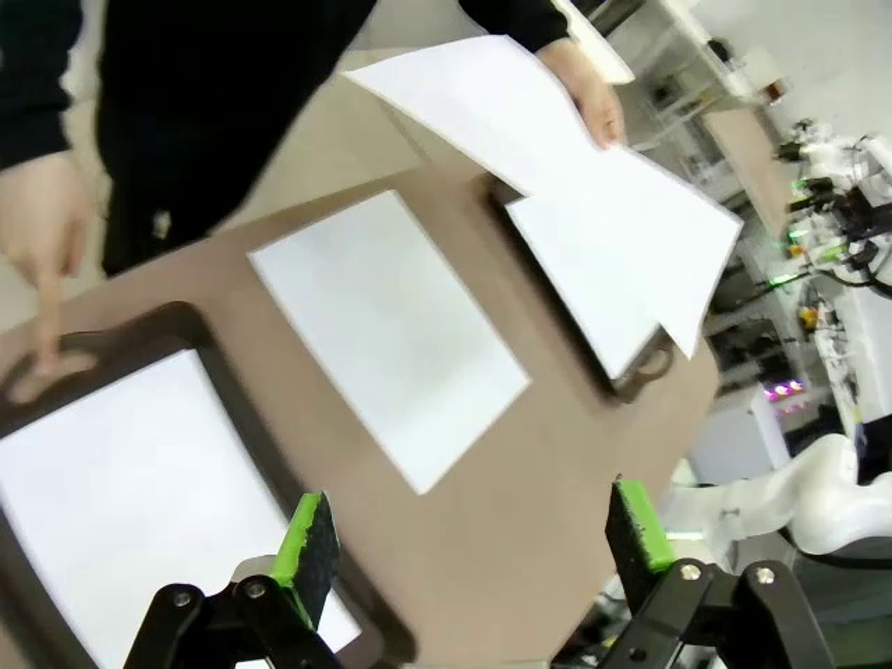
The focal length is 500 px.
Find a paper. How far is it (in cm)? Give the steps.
Pixel: (379, 307)
Edges: (318, 223), (475, 441)
Apparent size = sqrt((475 - 318)**2 + (441 - 223)**2) = 269 px
True size ~ 29.3 cm
Depth = focal length * true size / apparent size = 500 * 29.3 / 269 = 54.5 cm
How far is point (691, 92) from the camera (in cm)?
354.1
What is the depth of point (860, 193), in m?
0.499
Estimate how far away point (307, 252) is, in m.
0.509
